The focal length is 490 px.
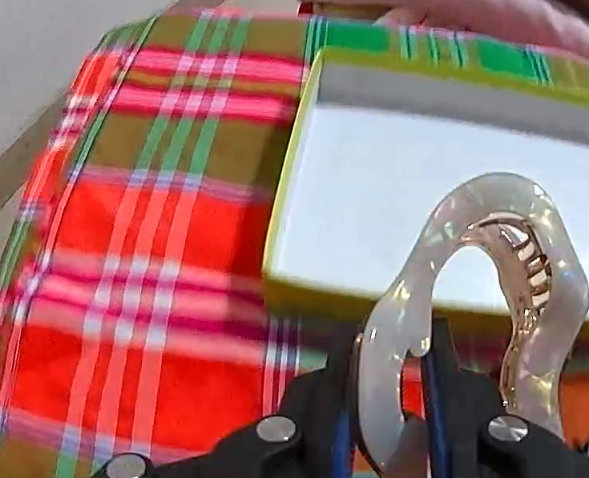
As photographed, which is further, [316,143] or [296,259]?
[316,143]

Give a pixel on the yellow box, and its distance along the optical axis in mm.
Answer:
(280, 215), 212 mm

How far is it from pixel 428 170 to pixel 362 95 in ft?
0.214

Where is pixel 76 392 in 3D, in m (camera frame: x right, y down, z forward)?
(-0.095, 0.065, 0.189)

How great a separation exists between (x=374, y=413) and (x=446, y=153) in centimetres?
20.3

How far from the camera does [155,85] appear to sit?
0.292 metres

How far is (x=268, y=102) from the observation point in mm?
285

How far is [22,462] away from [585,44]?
1.822ft

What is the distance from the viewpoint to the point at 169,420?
0.186m

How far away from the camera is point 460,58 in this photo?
31.1 cm

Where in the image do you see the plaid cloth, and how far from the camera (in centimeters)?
[140, 296], 21.3 centimeters

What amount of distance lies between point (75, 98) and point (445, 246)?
0.273 metres

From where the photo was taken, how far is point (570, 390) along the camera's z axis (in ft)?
0.624

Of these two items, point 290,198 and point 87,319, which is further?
point 290,198

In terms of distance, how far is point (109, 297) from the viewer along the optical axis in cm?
21.3

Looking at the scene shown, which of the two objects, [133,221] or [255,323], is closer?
[255,323]

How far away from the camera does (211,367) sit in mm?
198

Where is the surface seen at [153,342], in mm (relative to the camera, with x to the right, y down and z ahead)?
(-61, 44, 202)

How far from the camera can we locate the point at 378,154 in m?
0.265
